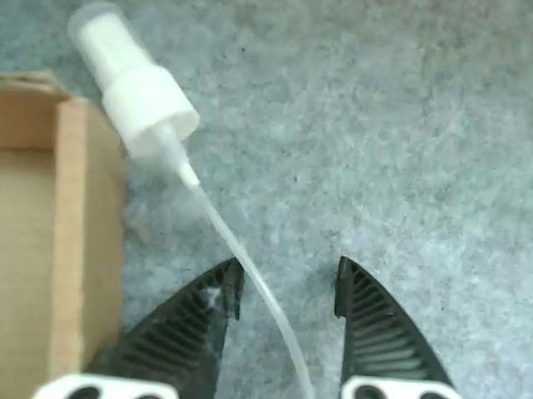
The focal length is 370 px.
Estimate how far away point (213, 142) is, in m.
0.128
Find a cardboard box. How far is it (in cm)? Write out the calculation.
Position in the image: (71, 248)
Opposite edges: (62, 90), (62, 374)
Span in pixels = 374 - 90 = 284 px
Actual span ~ 5.9 cm
Distance from the camera = focal length * actual span / span in pixels = 370 * 5.9 / 284 = 7.7 cm
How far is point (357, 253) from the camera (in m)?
0.130
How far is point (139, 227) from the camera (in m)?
0.121
